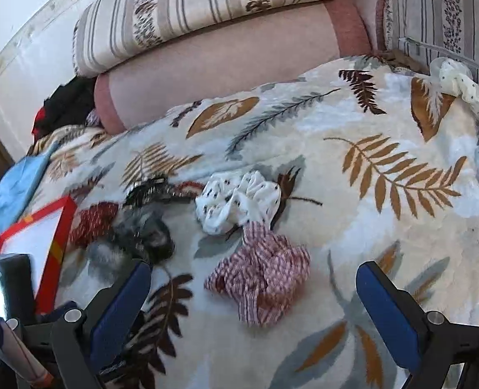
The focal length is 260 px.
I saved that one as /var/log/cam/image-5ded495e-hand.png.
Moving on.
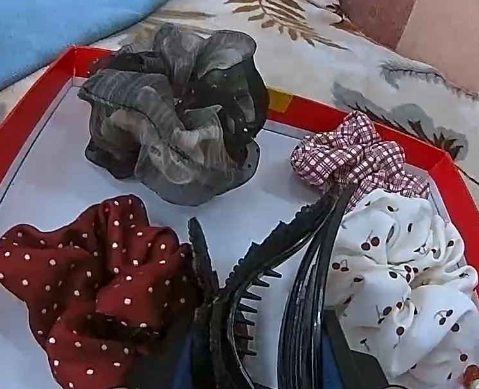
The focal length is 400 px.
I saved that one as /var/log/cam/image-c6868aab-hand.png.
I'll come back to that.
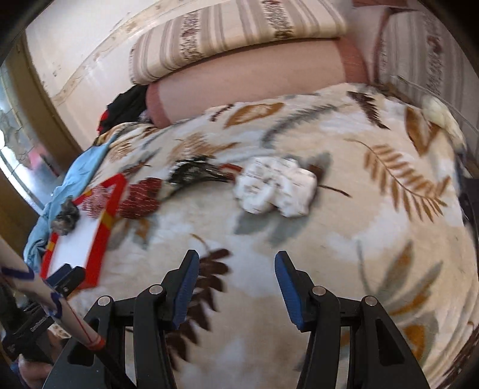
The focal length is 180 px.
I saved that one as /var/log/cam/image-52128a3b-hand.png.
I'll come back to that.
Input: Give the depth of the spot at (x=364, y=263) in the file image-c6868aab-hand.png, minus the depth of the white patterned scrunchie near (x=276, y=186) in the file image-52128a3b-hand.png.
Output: -0.047 m
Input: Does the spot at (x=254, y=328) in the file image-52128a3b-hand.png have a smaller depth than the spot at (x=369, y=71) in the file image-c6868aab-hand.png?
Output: yes
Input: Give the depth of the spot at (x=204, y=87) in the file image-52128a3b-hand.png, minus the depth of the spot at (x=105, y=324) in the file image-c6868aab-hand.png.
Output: 0.389 m
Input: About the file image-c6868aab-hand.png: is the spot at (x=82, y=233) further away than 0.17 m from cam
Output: no
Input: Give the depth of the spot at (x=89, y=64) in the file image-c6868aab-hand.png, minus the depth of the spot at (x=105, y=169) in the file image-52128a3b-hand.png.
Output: -0.277 m
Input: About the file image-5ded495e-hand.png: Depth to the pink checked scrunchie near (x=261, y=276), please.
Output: 0.185 m
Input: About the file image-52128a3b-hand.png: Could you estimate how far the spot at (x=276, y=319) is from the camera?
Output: 0.129 m
